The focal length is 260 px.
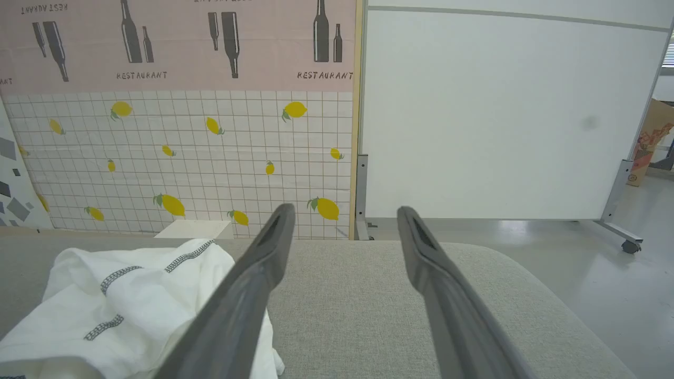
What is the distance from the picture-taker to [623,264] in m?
0.95

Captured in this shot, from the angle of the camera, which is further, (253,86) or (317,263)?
(253,86)

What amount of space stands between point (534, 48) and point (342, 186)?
33.84 inches

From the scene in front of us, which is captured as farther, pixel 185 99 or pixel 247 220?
pixel 247 220

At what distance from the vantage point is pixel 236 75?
80.8 centimetres

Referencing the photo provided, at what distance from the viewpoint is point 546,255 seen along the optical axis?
103.4 centimetres

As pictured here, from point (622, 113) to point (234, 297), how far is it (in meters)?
1.52

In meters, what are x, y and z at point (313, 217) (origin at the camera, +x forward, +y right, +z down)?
(0.977, -0.090, 0.109)

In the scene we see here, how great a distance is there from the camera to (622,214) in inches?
49.03

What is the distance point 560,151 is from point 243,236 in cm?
133.3

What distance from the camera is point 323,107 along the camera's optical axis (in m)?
0.84

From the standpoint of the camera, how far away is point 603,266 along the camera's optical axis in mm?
951

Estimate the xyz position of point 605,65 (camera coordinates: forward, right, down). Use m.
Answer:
(0.917, 1.012, -0.469)

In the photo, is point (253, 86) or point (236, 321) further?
point (253, 86)

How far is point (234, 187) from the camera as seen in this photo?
94.2 cm

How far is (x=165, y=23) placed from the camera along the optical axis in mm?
756

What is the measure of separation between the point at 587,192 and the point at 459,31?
2.956 ft
